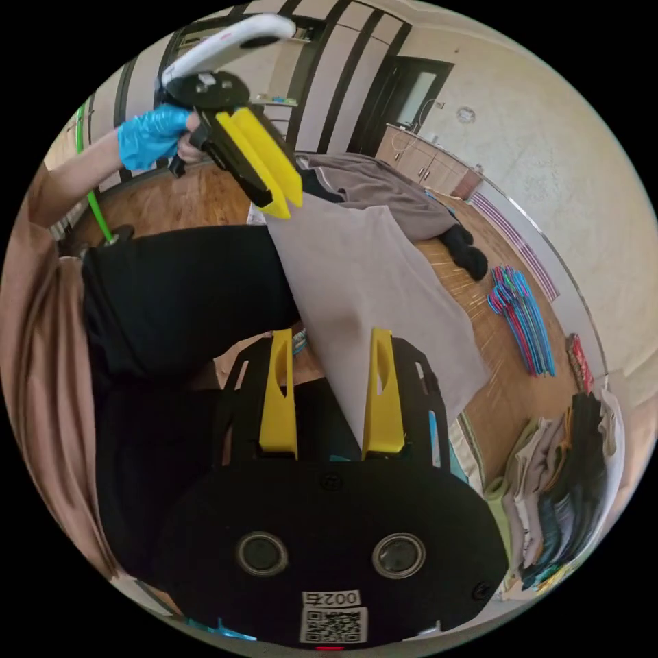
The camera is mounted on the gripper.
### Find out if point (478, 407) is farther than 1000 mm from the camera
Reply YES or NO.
NO

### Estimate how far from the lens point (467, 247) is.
The camera is 877 mm from point (467, 247).

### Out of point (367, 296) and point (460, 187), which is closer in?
Point (367, 296).

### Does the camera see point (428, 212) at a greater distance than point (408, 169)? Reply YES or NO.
NO

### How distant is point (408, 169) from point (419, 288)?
It comes to 3632 mm.

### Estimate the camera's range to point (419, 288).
About 628 mm.

